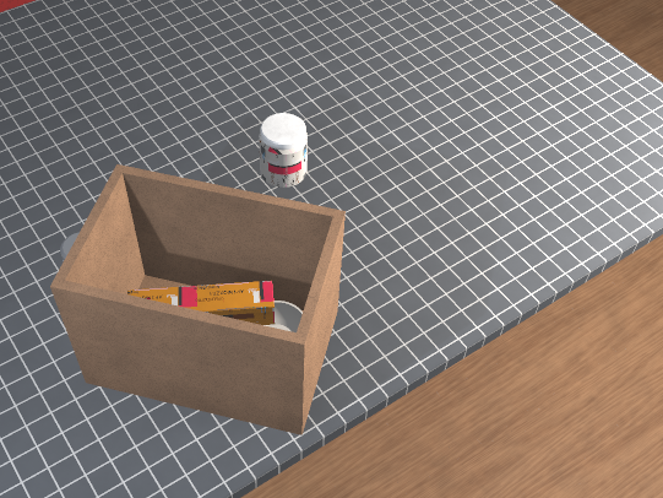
the spot at pixel (424, 198) vs the spot at pixel (79, 299) depth delta = 0.40 meters
range to the jar at (283, 150) = 1.32 meters
the spot at pixel (195, 384) depth value = 1.08 meters
the spot at pixel (52, 70) observed depth = 1.54 meters
